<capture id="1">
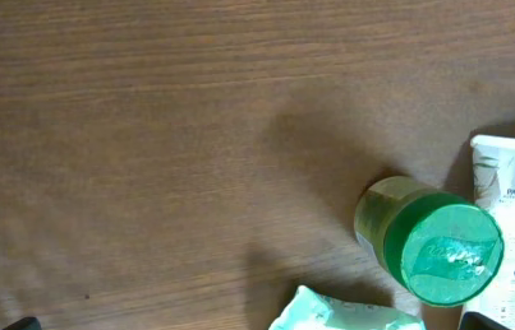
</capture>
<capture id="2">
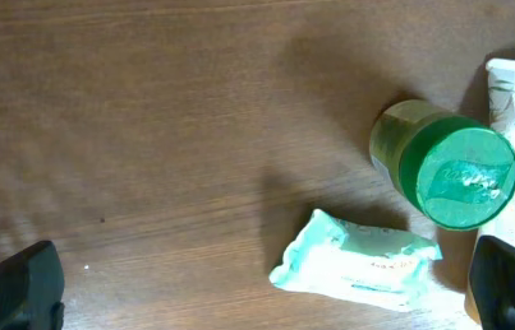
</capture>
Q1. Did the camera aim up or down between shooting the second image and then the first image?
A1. up

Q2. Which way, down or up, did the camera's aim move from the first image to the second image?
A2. down

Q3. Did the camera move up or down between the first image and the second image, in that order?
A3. down

